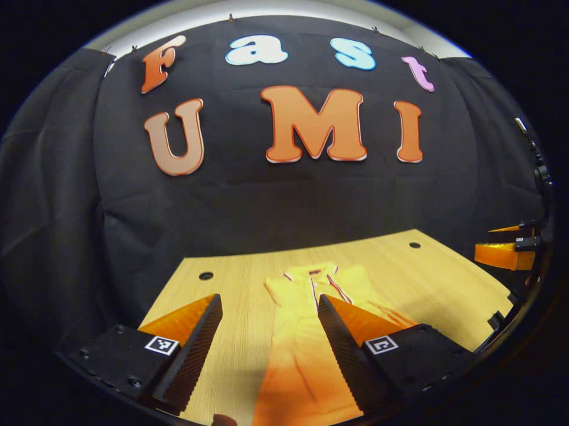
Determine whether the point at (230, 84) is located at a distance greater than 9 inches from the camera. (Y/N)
Y
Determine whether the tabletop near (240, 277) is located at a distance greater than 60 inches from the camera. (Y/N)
N
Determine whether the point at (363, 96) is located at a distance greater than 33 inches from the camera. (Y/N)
N
